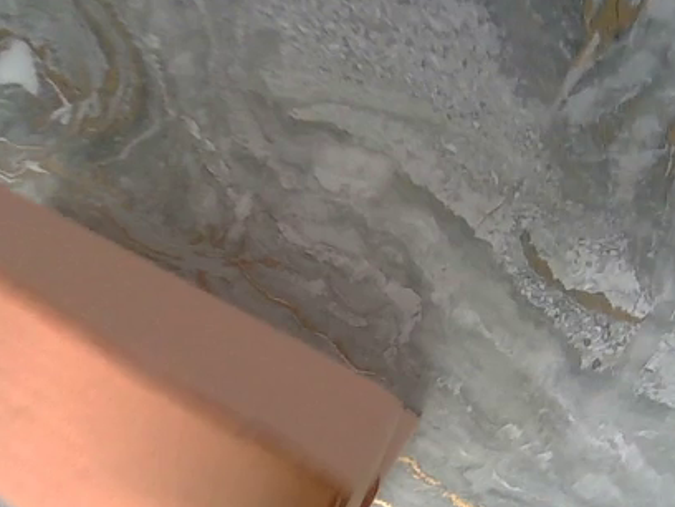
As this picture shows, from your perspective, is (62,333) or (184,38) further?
(184,38)

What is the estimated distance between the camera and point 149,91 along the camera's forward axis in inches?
8.77

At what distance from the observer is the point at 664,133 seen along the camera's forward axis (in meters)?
0.19

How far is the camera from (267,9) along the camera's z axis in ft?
0.70

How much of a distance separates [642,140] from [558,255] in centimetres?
3.8

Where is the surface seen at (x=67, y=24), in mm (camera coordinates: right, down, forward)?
(-97, -82, 231)

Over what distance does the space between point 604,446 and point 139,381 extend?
0.14 metres

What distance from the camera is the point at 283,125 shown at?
212 mm

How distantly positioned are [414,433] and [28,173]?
0.17 meters

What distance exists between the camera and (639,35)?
0.616 ft

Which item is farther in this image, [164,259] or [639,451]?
[164,259]

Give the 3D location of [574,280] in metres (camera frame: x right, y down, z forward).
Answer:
(0.067, 0.008, 0.191)

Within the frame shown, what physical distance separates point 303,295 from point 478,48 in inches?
3.55

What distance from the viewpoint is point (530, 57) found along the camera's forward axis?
0.19 metres

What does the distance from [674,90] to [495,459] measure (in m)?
0.11

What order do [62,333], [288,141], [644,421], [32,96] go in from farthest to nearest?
[32,96] > [288,141] > [644,421] > [62,333]

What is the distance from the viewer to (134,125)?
224mm

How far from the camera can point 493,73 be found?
0.20 metres

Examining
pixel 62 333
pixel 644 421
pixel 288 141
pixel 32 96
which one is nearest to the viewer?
pixel 62 333

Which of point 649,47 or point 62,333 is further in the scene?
point 649,47

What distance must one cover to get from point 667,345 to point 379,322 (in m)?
0.08

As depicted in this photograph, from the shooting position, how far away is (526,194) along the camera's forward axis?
194 millimetres

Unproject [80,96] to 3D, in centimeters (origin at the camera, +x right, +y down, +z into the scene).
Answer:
(-9.2, -5.6, 22.9)
